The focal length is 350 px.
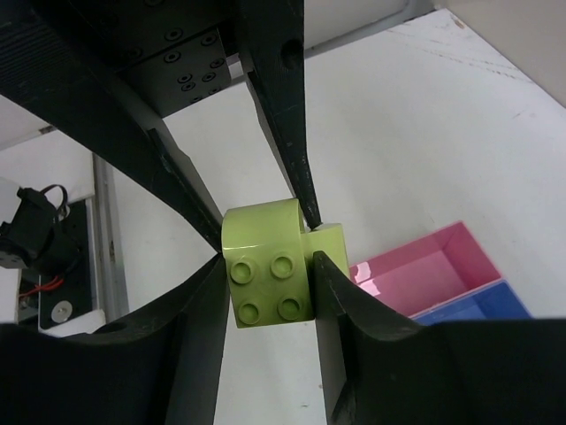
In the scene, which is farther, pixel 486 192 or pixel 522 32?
pixel 522 32

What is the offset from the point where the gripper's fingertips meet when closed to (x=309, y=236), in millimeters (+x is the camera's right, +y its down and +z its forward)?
(16, -10, 3)

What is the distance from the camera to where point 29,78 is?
8.5 centimetres

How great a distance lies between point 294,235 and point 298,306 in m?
0.027

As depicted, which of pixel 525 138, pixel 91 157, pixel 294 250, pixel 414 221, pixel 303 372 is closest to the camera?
pixel 294 250

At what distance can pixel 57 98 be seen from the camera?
0.302ft

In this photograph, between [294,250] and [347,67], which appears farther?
[347,67]

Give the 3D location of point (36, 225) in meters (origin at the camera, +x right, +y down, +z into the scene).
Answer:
(-0.304, 0.013, 0.423)

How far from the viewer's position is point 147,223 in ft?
1.758

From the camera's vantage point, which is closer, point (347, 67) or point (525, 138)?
point (525, 138)

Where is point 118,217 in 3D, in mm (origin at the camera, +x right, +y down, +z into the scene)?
(-263, 4, 552)

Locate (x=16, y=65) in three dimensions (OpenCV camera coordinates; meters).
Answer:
(-0.063, -0.035, 0.081)

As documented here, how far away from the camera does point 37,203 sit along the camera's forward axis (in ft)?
1.395

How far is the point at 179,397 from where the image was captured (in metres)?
0.071

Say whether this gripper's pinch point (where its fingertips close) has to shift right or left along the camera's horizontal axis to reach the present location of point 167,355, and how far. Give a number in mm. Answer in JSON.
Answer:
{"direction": "left", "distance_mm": 17}

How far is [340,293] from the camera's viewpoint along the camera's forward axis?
96 millimetres

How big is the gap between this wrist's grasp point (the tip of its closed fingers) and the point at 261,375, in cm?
30.3

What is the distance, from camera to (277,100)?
0.118 meters

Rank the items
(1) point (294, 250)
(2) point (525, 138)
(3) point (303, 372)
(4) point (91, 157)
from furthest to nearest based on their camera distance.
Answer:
(4) point (91, 157)
(2) point (525, 138)
(3) point (303, 372)
(1) point (294, 250)

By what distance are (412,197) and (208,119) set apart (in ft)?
1.231

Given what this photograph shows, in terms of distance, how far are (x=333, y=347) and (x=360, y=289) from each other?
0.024m

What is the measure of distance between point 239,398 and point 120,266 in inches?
10.08

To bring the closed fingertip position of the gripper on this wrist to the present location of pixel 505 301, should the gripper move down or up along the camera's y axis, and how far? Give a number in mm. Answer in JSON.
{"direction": "down", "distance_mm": 68}

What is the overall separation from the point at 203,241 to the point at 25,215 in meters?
0.216

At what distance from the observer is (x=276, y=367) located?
0.403 m

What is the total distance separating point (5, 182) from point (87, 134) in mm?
378

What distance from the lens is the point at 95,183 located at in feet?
1.952
